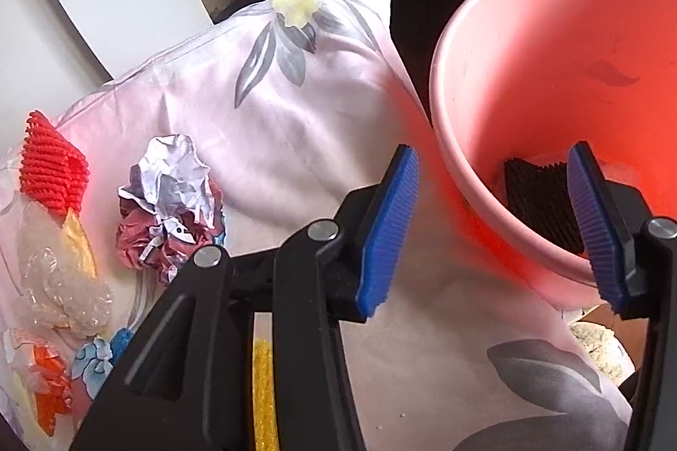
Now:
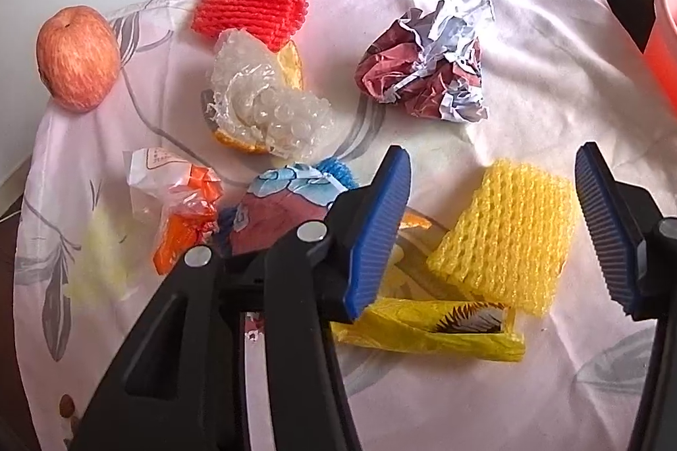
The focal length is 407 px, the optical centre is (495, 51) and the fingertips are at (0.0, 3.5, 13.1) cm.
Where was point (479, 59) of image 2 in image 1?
[221, 203]
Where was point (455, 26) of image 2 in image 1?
[169, 184]
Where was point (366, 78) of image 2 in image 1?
[120, 249]
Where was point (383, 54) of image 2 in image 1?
[124, 223]
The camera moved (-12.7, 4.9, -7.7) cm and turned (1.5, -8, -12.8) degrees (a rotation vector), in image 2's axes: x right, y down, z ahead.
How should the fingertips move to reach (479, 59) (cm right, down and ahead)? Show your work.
In image 1: (221, 203)
Lens distortion: too large to triangulate
Depth by eye ≈ 26.7 cm
Right of the camera = (x - centre x) · depth / focal length = (479 - 495) · 26.7 / 407 = -1.0 cm
Down from the camera = (y - centre y) · depth / focal length = (59 - 51) · 26.7 / 407 = 0.5 cm
From the fingertips = (right, down, depth) - fingertips = (-1.0, 0.5, 26.7) - (0.0, 3.5, 13.1) = (-1.0, -3.0, 13.6) cm
Would the fingertips close on that exact spot? no
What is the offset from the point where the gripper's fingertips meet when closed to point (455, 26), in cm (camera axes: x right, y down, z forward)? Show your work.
In image 1: (169, 184)
Lens distortion: too large to triangulate
Depth by eye ≈ 24.2 cm
Right of the camera = (x - centre x) · depth / focal length = (455 - 495) · 24.2 / 407 = -2.4 cm
Down from the camera = (y - centre y) · depth / focal length = (26 - 51) · 24.2 / 407 = -1.5 cm
From the fingertips = (right, down, depth) - fingertips = (-2.4, -1.5, 24.2) - (0.0, 3.5, 13.1) = (-2.4, -5.0, 11.1) cm
Would the fingertips close on that exact spot? no
